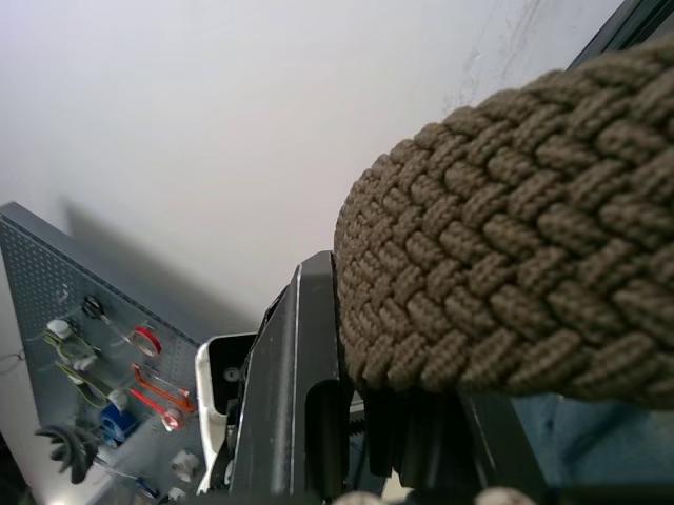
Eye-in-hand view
what is the distance from camera to the point at <546, 20> minus the distance to the braided belt at <506, 285>
0.489 m.

How far is the point at <367, 206> from me, looking through this camera?
0.068 m.

What's the camera depth reading for the point at <436, 134>?
0.063 m.

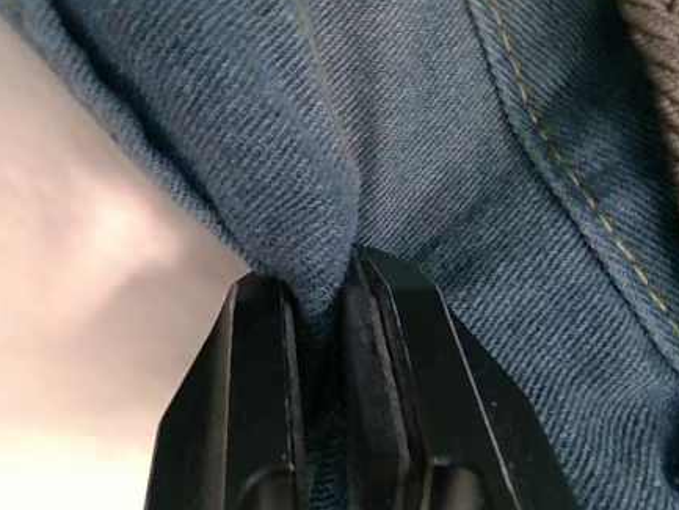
How far is the woven strap at <673, 71> from me, looking through this camera?
0.094 m.

What's the camera depth reading for the point at <410, 248>?
0.098 m.

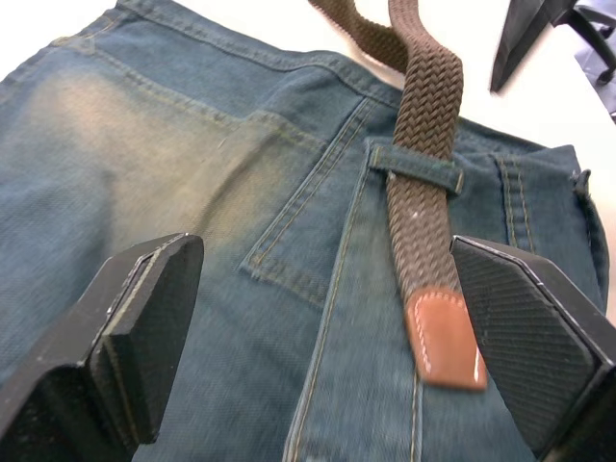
How far is the braided belt at <422, 115> from me, looking through this camera?
0.197 m.

What's the camera depth reading for the point at <420, 309>?
0.151 m.

